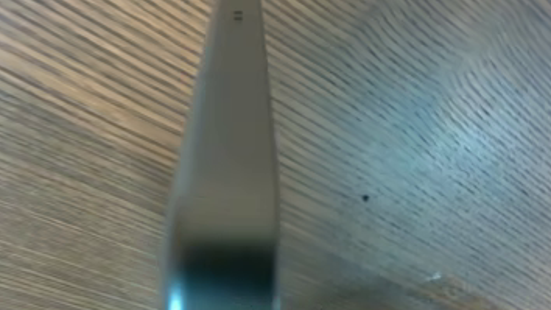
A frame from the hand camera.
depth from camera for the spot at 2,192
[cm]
About 14.7 cm from the camera.

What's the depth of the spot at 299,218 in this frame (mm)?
It's about 184 mm away.

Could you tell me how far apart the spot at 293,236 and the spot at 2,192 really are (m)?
I'd say 0.100 m.

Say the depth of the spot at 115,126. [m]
Somewhere near 0.147 m.

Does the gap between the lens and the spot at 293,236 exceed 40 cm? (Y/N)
N

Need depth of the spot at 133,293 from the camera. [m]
It's roughly 0.182 m from the lens.

